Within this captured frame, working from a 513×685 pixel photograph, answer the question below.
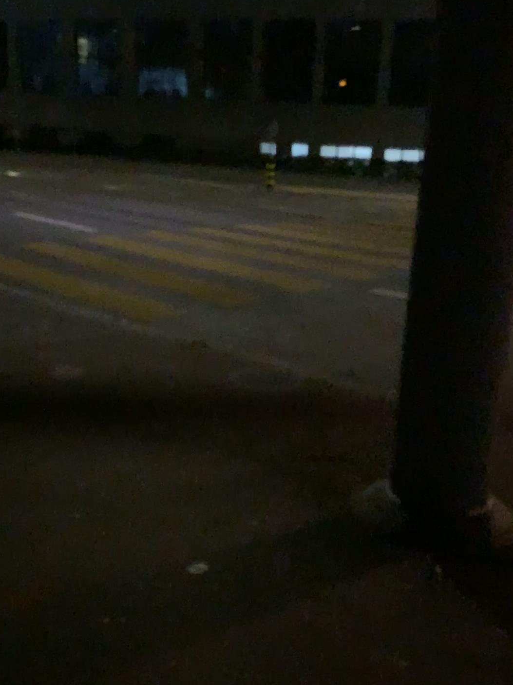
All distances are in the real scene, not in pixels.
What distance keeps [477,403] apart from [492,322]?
31 cm

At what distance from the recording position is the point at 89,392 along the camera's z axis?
4.73 metres

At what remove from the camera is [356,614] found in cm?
252

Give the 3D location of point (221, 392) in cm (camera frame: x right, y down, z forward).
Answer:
(-21, 30, 480)

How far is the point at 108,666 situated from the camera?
7.32ft

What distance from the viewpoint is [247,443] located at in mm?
4006

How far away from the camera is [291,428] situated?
4.23 m

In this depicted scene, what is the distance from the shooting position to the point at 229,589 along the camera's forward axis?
266cm

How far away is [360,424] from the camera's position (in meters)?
4.34

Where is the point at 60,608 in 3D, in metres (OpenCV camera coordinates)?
(-0.63, 0.85, 2.51)

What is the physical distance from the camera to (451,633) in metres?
2.42

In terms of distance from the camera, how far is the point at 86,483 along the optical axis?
3483mm

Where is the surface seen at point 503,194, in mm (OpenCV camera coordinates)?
(852, -510, 2728)
